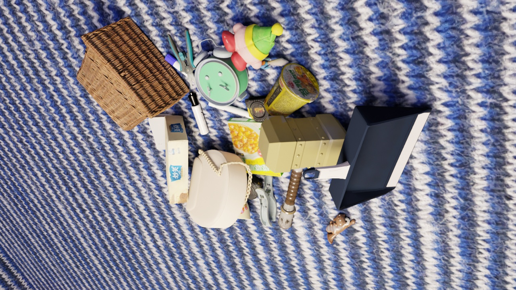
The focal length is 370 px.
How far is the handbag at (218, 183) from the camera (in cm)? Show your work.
Opposite edges: (217, 149), (217, 227)
Real span ≈ 21.6 cm
Apparent span = 227 - 149 = 78 px
Distance = focal length * real span / apparent span = 370 * 21.6 / 78 = 102.5 cm
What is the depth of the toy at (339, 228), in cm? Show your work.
Opposite edges: (328, 241), (354, 219)
Real span ≈ 9.5 cm
Apparent span = sqrt((354 - 328)^2 + (241 - 219)^2) = 34 px
Distance = focal length * real span / apparent span = 370 * 9.5 / 34 = 103.4 cm
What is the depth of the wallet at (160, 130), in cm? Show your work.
Opposite edges: (164, 113), (159, 150)
Real span ≈ 11.2 cm
Apparent span = sqrt((164 - 159)^2 + (150 - 113)^2) = 37 px
Distance = focal length * real span / apparent span = 370 * 11.2 / 37 = 112.0 cm
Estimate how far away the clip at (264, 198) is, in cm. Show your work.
Opposite edges: (264, 177), (271, 226)
Real span ≈ 14.6 cm
Apparent span = sqrt((271 - 264)^2 + (226 - 177)^2) = 49 px
Distance = focal length * real span / apparent span = 370 * 14.6 / 49 = 110.2 cm
